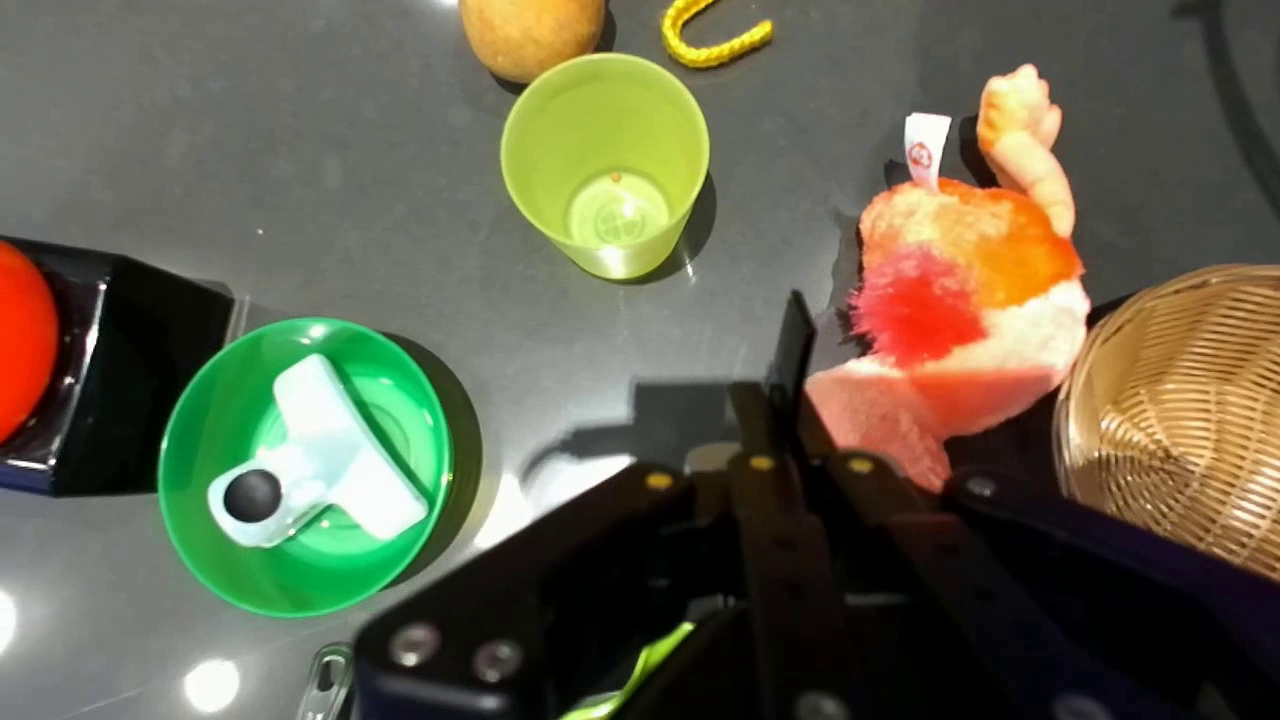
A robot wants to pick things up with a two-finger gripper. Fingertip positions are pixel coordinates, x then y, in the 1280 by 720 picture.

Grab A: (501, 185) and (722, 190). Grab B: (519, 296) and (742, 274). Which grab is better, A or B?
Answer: A

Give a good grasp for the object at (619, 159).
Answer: [[505, 210], [720, 151]]

